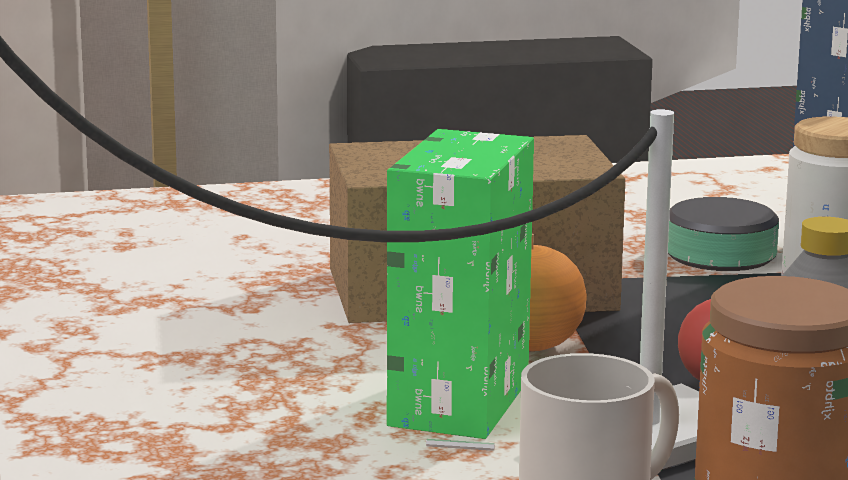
From where the camera stands, is the mug located at [593, 425] or the box located at [458, 283] closer? Answer: Weighing the mug located at [593, 425] against the box located at [458, 283] for camera distance, the nearer is the mug.
How far from the camera would you say the can located at [722, 233] is? In inches, please. No need to be exact. Answer: From the lens, the can located at [722, 233] is about 59 in away.
From the camera, how far is the surface at [704, 470]? In inches, please. No need to be exact. Answer: In this image, the depth of the surface at [704, 470] is roughly 41 in.
For this photo, is the surface at [547, 309] or the surface at [567, 415] closer to the camera? Answer: Between the surface at [547, 309] and the surface at [567, 415], the one that comes first in depth is the surface at [567, 415].
Verify: the surface at [814, 456] has smaller depth from the camera than the surface at [846, 18]. Answer: yes
Let me know the depth of the surface at [456, 147]. In inches, please. No need to be exact. Answer: The range from the camera to the surface at [456, 147] is 48 in.
Depth estimate for the surface at [344, 187], please. In inches, please. No need to be exact. Answer: From where the picture was taken, the surface at [344, 187] is about 54 in away.
Based on this photo, what's the distance between the mug located at [593, 425] and the surface at [704, 470]? In inches, please. No need to be exact. Answer: Going straight from the mug located at [593, 425] to the surface at [704, 470] covers 3 in.
